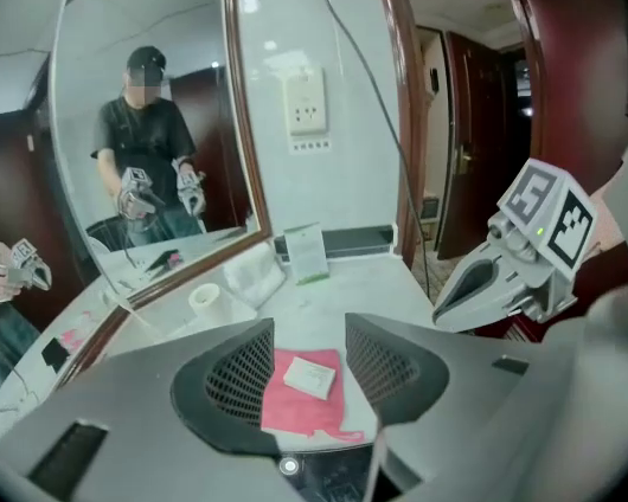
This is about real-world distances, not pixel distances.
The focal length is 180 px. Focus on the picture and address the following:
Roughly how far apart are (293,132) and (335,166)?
0.421ft

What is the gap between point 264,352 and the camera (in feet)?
0.333

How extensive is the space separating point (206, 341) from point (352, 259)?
48.6 centimetres

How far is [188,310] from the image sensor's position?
345 mm

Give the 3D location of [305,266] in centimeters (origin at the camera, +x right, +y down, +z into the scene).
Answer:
(-2.2, 4.1, 44.9)

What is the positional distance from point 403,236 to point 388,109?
0.332m

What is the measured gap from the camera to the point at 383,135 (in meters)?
0.352

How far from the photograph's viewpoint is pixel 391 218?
1.534 feet

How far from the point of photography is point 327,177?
0.407 metres

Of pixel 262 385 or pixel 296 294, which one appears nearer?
pixel 262 385

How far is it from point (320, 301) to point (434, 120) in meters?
1.852

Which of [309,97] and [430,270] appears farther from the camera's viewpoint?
[430,270]

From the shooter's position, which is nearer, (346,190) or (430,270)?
(346,190)

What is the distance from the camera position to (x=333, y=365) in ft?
0.879

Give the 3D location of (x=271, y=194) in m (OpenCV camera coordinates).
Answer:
(-0.107, -0.142, 0.428)

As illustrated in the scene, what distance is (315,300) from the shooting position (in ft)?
1.359

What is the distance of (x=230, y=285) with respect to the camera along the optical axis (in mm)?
390

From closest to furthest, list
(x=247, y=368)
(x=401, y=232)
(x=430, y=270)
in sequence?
(x=247, y=368)
(x=401, y=232)
(x=430, y=270)

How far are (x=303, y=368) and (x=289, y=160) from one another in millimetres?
418

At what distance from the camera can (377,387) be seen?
82mm

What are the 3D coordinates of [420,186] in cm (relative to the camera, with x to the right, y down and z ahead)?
(27.7, -16.1, 40.5)

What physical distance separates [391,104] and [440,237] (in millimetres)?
1587

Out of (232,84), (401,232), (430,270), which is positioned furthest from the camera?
(430,270)
